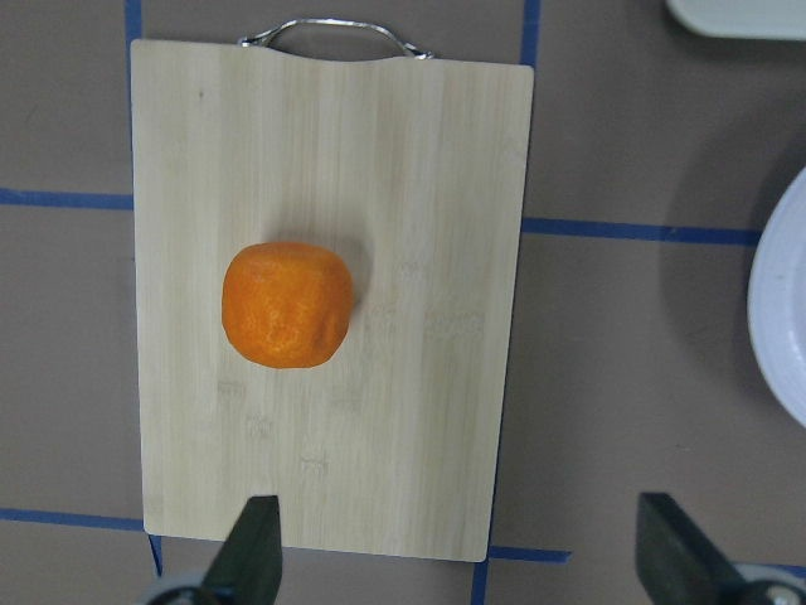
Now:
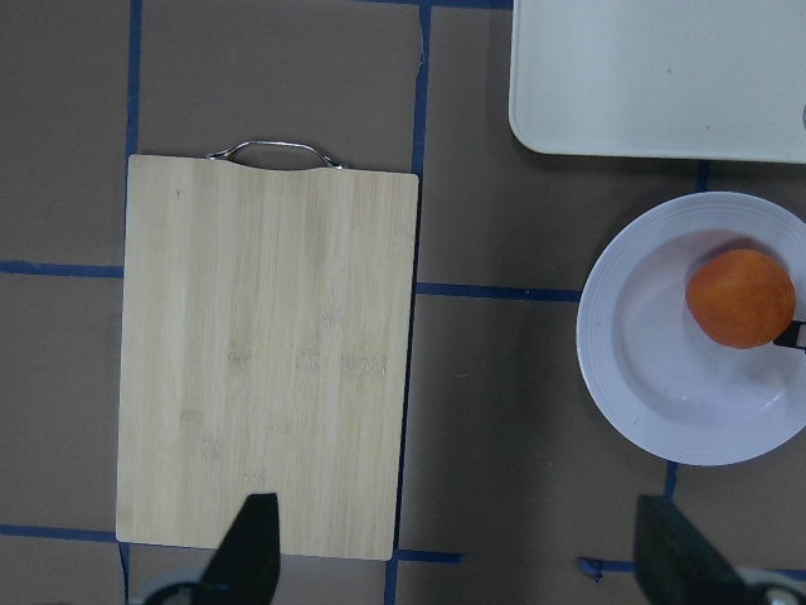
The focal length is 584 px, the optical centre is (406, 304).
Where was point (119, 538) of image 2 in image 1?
[147, 530]
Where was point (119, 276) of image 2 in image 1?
[128, 208]
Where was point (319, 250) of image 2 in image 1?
[395, 173]
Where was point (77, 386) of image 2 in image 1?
[86, 350]
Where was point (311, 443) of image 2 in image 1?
[384, 423]
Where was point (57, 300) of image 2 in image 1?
[51, 241]
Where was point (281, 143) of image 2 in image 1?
[341, 22]
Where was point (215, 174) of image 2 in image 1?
[251, 67]
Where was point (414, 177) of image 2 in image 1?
[528, 70]
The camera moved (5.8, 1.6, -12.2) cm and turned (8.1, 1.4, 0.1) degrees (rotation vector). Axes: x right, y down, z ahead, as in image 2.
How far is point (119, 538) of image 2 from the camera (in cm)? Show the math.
In image 1: (147, 530)
Lens distortion: small
Corrected for the turn = (147, 530) rotated by (-8.1, -1.4, -0.1) degrees = (111, 635)
Shift in y = 635 − 538 = 97 px
Pixels from centre = 635 − 304 = 331 px
Depth = (focal length × move down − pixels from centre × move ahead) ÷ shift = (584 × 1.6 − 331 × (-12.2)) ÷ 97 = (934.4 − (-4038.2)) ÷ 97 = 4972.6 ÷ 97 = 51.3 cm
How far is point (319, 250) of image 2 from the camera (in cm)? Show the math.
In image 1: (395, 173)
Lens distortion: small
Corrected for the turn = (395, 173) rotated by (-8.1, -1.4, -0.1) degrees = (381, 258)
Shift in x = 381 − 319 = 62 px
Pixels from centre = 381 − 406 = -25 px
Depth = (focal length × move right − pixels from centre × move ahead) ÷ shift = (584 × 5.8 − (-25) × (-12.2)) ÷ 62 = (3387.2 − 305) ÷ 62 = 3082.2 ÷ 62 = 49.7 cm
